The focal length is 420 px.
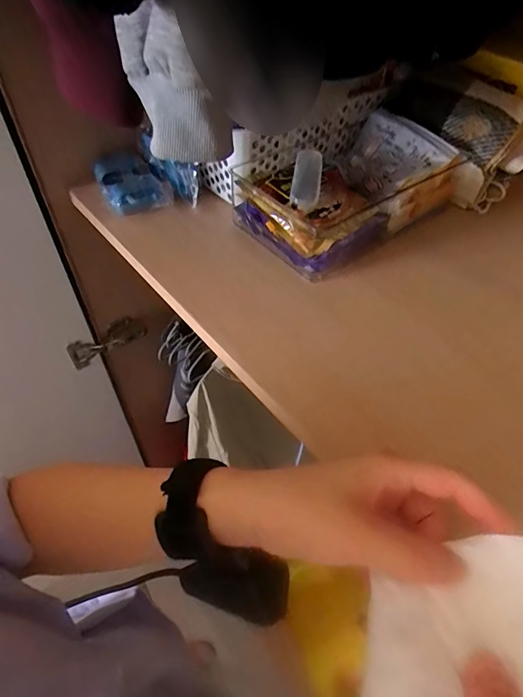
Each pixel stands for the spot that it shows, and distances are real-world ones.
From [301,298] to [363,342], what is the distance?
81 mm

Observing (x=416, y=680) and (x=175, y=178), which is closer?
(x=416, y=680)

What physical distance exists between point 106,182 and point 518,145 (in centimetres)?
46.4

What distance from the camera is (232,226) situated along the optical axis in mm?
467

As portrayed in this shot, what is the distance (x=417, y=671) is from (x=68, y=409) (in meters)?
0.62

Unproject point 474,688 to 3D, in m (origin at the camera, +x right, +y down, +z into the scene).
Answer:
(0.090, 0.143, 0.176)

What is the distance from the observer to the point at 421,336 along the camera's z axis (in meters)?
0.44

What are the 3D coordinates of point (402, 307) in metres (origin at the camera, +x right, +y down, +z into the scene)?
(0.145, -0.042, 0.432)

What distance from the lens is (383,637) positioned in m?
0.18

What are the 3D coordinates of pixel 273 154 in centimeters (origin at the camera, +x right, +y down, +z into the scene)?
(1.3, -21.1, 45.5)

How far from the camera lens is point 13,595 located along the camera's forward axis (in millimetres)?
257

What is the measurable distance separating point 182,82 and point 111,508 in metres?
0.29

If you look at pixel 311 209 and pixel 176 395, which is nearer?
pixel 311 209

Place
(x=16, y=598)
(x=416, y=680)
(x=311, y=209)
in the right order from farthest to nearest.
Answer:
(x=311, y=209) → (x=16, y=598) → (x=416, y=680)

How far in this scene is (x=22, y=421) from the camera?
0.64 metres

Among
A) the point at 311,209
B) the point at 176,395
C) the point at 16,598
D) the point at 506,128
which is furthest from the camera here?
the point at 176,395

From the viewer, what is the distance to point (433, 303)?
0.44 metres

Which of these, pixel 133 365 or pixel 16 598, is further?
pixel 133 365

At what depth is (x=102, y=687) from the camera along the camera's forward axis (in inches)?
9.14

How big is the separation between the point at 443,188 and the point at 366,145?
0.352 feet

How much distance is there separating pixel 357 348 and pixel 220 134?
0.790 ft

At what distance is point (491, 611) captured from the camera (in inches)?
7.25

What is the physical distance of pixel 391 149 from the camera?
496 mm
